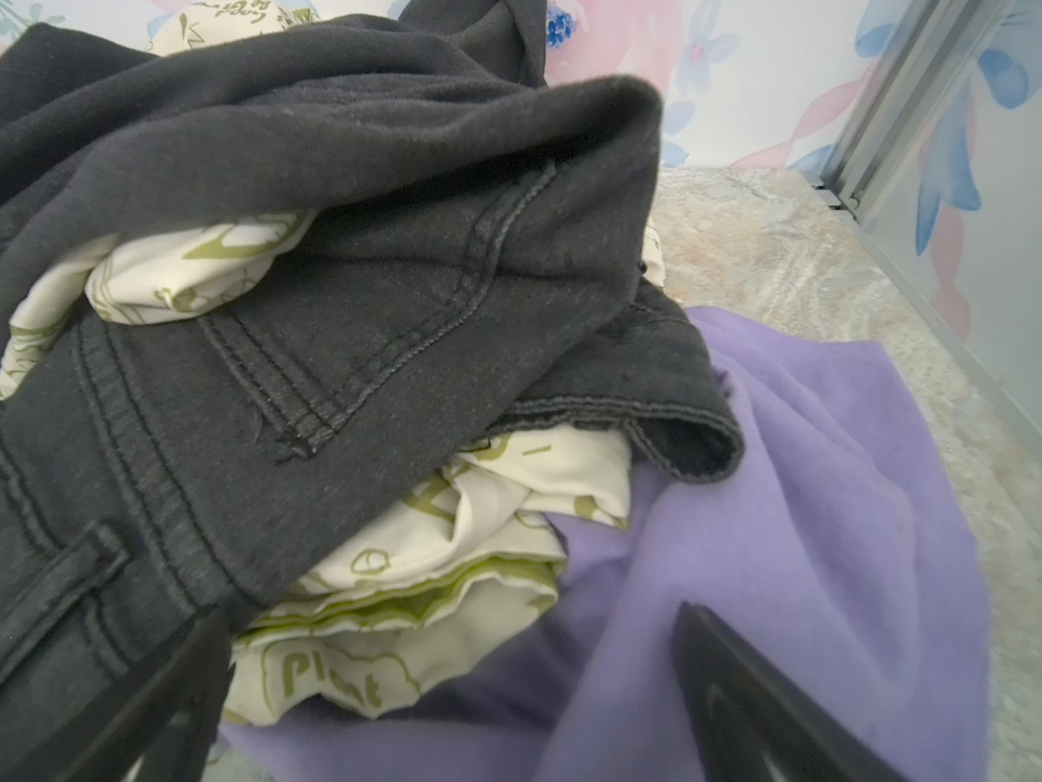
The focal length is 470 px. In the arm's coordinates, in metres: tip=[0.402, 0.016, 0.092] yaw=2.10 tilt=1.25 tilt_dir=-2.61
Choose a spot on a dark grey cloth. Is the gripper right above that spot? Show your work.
Dark grey cloth: pixel (184, 458)
Where the gripper would land: (451, 675)
Gap right in the image ≈ -0.061 m
Gap up in the image ≈ 0.034 m
Image right, in the arm's axes = (cos(yaw), sin(yaw)) = (cos(2.10), sin(2.10)) = (-0.505, 0.863)
Image up, in the arm's axes = (-sin(yaw), cos(yaw)) = (-0.863, -0.505)
Move = gap right × image right + gap up × image up = -0.061 × (-0.505, 0.863) + 0.034 × (-0.863, -0.505) = (0.001, -0.070) m
Target = tip + move = (0.402, 0.016) + (0.001, -0.070) = (0.403, -0.054) m
Length of the move = √(0.001² + (-0.070)²) = 0.070 m
Lined up (within 0.02 m)? 0.070 ≥ 0.02, so no
